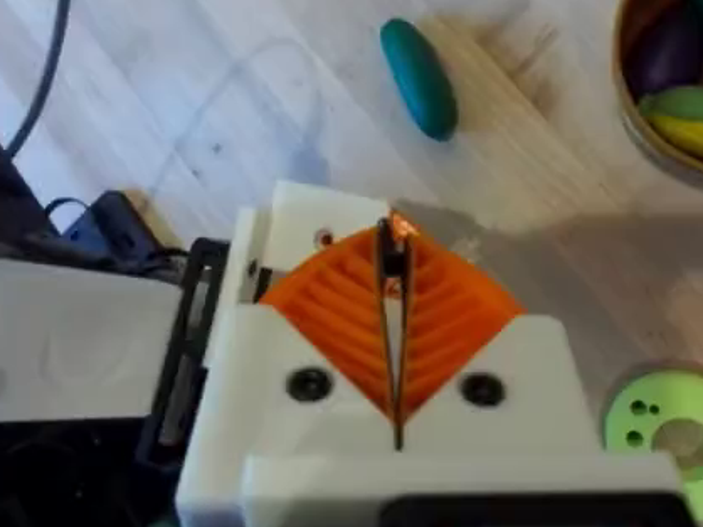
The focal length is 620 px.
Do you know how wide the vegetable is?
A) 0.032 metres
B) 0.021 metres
A) 0.032 metres
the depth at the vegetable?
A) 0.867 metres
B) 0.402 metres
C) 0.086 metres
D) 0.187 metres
B) 0.402 metres
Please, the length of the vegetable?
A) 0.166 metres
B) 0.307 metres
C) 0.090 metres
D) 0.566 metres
C) 0.090 metres
